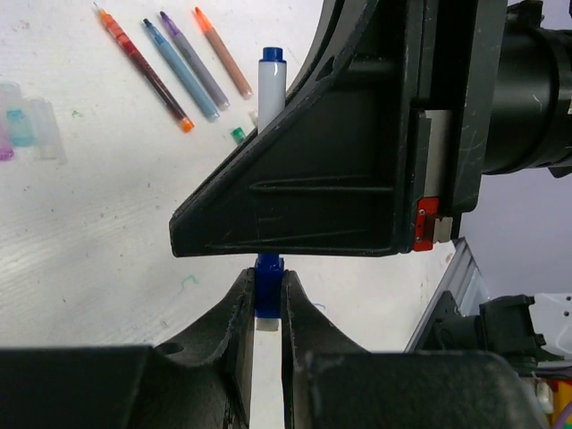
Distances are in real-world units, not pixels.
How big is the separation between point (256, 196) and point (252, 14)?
16.13 inches

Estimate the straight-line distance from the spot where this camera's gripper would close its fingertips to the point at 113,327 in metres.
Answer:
0.14

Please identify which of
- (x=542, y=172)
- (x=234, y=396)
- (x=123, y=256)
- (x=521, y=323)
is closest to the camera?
(x=234, y=396)

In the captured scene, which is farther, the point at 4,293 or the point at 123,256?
the point at 123,256

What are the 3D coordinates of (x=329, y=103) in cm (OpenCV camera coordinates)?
(1.2, -3.7, 11.2)

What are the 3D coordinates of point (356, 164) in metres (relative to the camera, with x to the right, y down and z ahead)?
(0.022, -0.018, 0.119)

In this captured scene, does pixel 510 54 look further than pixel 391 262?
No

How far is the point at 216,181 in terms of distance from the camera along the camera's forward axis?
4.70 inches

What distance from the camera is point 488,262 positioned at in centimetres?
73.2

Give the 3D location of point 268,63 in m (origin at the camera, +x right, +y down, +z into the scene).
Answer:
(-0.008, -0.052, 0.117)

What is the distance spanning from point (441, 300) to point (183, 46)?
51.2 centimetres

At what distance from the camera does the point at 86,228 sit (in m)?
0.23

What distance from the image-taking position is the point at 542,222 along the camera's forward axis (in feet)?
2.13

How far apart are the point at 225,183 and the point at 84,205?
0.16 metres

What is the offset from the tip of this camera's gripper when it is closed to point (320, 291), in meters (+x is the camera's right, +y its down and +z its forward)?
(0.039, 0.056, 0.228)

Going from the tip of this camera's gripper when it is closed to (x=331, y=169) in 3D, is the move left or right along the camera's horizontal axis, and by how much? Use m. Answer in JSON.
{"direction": "right", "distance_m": 0.022}

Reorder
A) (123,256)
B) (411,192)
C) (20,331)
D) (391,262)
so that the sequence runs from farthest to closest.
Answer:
(391,262), (123,256), (20,331), (411,192)

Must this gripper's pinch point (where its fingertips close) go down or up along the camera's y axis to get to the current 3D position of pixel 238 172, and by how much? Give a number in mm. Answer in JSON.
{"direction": "up", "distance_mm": 40}

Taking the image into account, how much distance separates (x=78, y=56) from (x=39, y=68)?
3.1 centimetres

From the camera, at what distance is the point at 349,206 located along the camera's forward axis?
0.12 metres

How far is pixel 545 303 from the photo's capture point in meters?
0.41

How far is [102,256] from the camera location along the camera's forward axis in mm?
232

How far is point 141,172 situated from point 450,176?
0.759 ft

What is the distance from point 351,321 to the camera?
0.40 metres

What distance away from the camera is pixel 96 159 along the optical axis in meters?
0.25

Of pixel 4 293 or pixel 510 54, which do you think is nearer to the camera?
pixel 510 54
